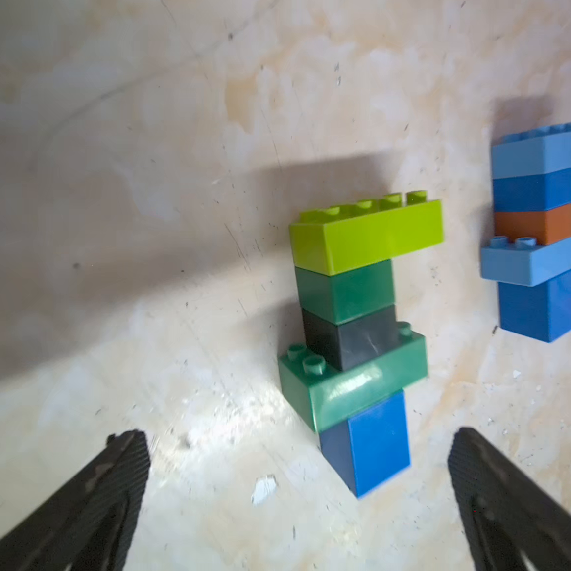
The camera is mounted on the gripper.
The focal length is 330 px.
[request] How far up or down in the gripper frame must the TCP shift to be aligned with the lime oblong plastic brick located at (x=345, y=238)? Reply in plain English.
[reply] The up/down move of the end effector in its own frame that lines it up with the lime oblong plastic brick located at (x=345, y=238) is 3.8 cm up.
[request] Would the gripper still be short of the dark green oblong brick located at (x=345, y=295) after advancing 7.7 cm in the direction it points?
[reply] Nope.
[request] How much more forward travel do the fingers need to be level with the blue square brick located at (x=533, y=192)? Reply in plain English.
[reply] Looking down the gripper's axis, the fingertips are behind the blue square brick located at (x=533, y=192) by 12.5 cm.
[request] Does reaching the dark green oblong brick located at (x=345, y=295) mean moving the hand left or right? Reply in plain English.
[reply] Measured against the claw, the dark green oblong brick located at (x=345, y=295) lies right.
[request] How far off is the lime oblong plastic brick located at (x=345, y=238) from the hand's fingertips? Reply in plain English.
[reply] The Euclidean distance from the gripper fingertips to the lime oblong plastic brick located at (x=345, y=238) is 7.1 cm.
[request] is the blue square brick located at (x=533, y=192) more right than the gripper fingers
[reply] Yep.
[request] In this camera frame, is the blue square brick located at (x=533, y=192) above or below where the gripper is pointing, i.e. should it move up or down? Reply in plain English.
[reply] The gripper, to aim squarely at the blue square brick located at (x=533, y=192), must move in the image up.
